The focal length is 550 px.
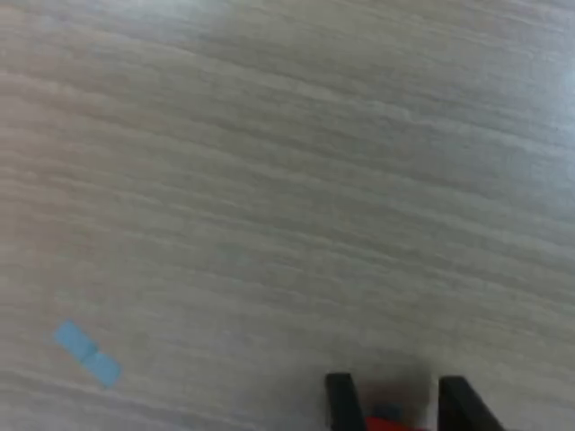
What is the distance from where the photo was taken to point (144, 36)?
15.0 centimetres

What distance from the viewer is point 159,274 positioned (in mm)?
162

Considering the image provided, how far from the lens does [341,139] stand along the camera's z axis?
15.5cm

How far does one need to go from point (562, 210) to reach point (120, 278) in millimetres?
130

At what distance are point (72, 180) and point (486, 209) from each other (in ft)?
0.39

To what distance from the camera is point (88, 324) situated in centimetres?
16.5

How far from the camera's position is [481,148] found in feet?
0.51

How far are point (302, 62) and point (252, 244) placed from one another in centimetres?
5.4

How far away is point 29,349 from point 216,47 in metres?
0.10

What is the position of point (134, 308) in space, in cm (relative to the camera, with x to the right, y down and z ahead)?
(-4.5, 2.7, 16.4)

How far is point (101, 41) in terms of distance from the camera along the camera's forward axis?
5.92 inches

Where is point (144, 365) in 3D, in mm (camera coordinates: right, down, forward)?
(-43, 45, 167)

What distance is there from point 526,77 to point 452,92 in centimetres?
2.0

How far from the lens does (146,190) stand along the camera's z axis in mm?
158

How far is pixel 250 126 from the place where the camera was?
155 millimetres

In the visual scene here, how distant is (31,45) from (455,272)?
0.14 m

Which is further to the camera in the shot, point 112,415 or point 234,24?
point 112,415

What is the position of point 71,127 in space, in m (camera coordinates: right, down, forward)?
(-0.060, -0.025, 0.154)

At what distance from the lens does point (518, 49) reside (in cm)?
15.2
